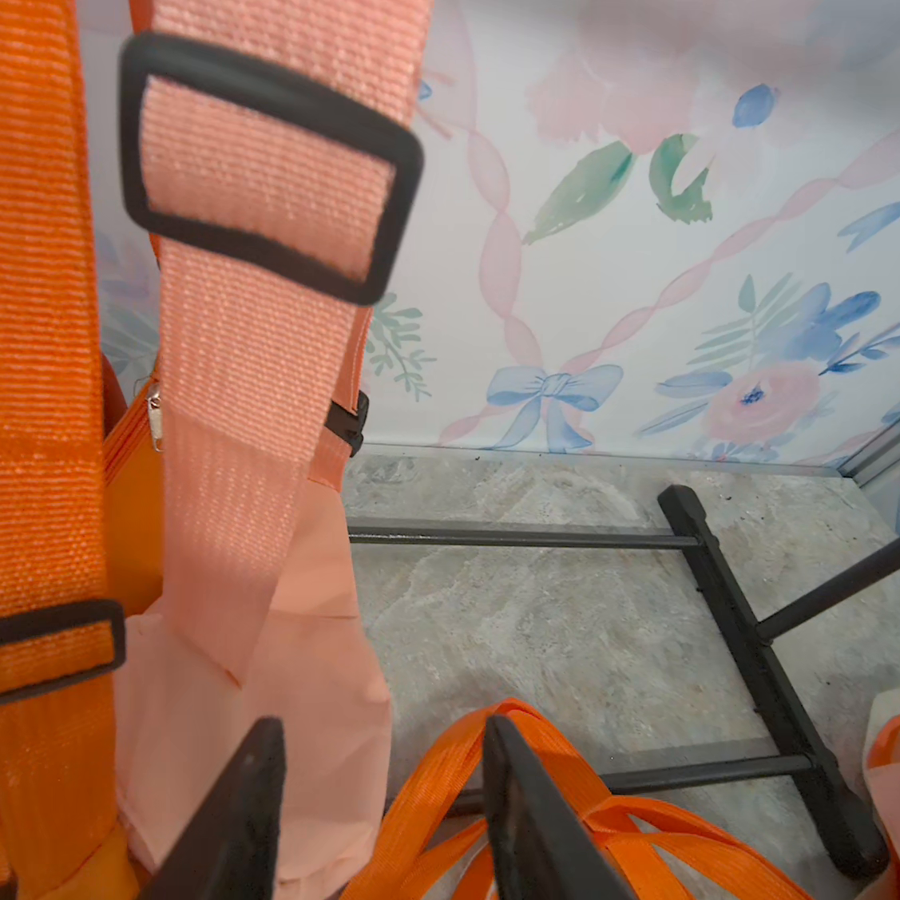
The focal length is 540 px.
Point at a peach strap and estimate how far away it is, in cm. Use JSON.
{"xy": [324, 9], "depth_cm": 6.8}
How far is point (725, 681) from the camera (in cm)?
46.7
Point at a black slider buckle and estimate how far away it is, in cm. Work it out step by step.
Pixel: (228, 75)
Endpoints: (119, 115), (408, 217)
Apparent size = sqrt((408 - 119)^2 + (217 - 115)^2) = 306 px
Real size: about 4.3 cm
Distance from the camera = focal length * real size / apparent size = 540 * 4.3 / 306 = 7.6 cm
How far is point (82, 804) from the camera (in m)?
0.14
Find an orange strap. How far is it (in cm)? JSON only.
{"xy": [404, 870], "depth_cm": 29.9}
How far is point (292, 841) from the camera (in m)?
0.19
